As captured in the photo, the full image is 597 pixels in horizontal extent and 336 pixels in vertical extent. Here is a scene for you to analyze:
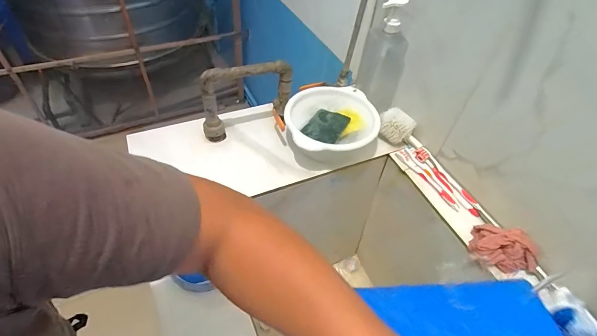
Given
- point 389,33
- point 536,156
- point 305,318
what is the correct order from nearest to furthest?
point 305,318, point 536,156, point 389,33

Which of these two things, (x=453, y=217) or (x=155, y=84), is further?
(x=155, y=84)

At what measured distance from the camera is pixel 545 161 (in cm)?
51.0

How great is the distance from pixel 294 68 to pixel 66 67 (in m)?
1.09

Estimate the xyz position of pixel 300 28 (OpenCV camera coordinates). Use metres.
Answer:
(0.007, -0.620, 1.422)

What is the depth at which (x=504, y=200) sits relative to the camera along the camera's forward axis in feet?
1.92

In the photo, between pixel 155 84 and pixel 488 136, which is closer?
pixel 488 136

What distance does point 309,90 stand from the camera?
744mm

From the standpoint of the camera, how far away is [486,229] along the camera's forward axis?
1.899 ft

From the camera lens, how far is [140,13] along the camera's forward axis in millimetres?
1530

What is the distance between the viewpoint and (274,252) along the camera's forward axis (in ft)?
0.92

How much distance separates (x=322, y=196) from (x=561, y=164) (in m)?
0.44

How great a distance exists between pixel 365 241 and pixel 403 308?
1.881 ft

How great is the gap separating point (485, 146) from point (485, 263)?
8.36 inches

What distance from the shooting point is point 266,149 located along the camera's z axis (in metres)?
0.72

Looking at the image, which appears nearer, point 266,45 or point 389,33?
point 389,33

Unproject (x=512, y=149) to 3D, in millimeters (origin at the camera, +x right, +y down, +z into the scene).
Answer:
(373, -33, 558)

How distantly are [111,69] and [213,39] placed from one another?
0.52 m

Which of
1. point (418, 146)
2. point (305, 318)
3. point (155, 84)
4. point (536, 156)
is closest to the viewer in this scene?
point (305, 318)

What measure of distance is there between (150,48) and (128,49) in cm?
10.0

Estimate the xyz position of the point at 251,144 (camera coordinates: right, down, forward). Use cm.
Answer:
(-10.7, -5.4, 73.4)

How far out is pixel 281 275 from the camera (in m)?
0.28

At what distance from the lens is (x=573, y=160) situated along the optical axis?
470 millimetres
